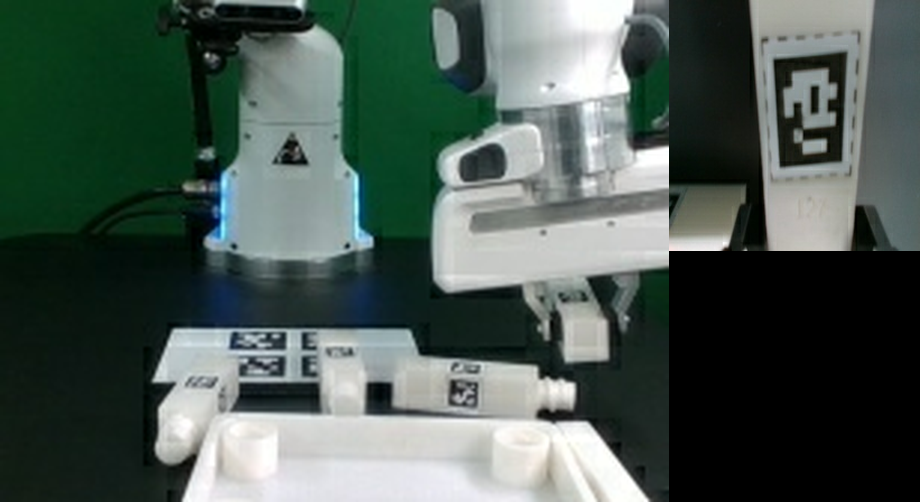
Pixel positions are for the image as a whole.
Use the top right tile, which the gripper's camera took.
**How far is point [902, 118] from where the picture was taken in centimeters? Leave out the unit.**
14.0

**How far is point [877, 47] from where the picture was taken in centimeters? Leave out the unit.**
12.6

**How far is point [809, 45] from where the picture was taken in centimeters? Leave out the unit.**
5.7

